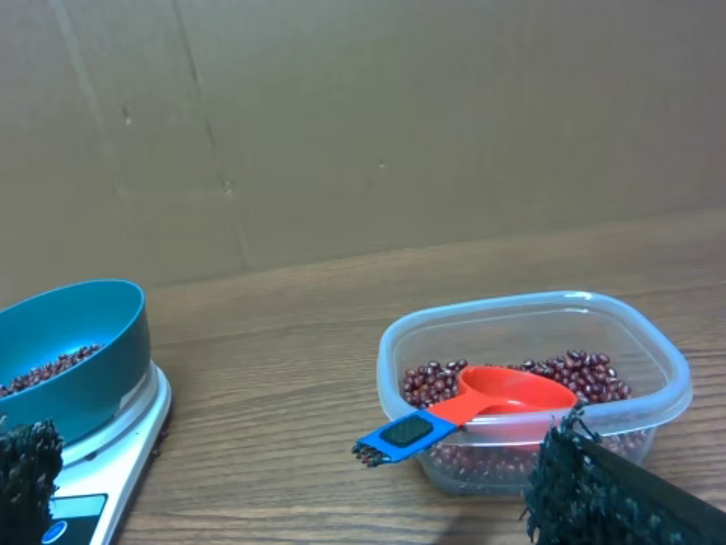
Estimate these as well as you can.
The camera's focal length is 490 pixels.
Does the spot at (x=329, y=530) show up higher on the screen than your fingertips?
no
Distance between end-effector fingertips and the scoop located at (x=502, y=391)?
about 0.223 m
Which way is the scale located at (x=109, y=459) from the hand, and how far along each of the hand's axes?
0.138 m to the left, 0.196 m down, 0.188 m forward
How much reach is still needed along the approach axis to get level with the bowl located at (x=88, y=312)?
about 0.316 m
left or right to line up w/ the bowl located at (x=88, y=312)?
left
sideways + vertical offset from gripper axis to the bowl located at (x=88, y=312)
0.196 m to the left, 0.148 m down
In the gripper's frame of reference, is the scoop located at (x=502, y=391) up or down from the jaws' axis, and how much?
0.109 m down
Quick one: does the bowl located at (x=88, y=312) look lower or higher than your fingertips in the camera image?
higher
